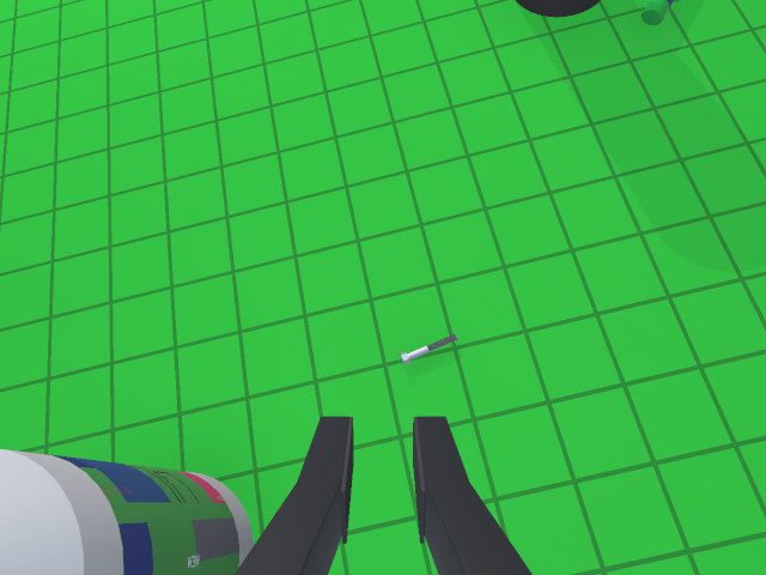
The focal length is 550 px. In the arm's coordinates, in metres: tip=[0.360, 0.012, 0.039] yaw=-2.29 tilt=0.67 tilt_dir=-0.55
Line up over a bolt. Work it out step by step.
Bolt: pixel (426, 349)
Where the gripper would land if it went straight down: (408, 460)
Offset right in the image ≈ 0.009 m
Offset up in the image ≈ 0.043 m
Image right, in the arm's axes = (cos(yaw), sin(yaw)) = (cos(-2.29), sin(-2.29)) = (-0.659, -0.752)
Image up, in the arm's axes = (-sin(yaw), cos(yaw)) = (0.752, -0.659)
Move = offset right · image right + offset up · image up = 0.009 · (-0.659, -0.752) + 0.043 · (0.752, -0.659) = (0.026, -0.035) m
Target = tip + move = (0.360, 0.012) + (0.026, -0.035) = (0.386, -0.023) m
Length of the move = √(0.026² + (-0.035)²) = 0.044 m
Lined up before the move (within 0.02 m)? 0.044 ≥ 0.02, so no
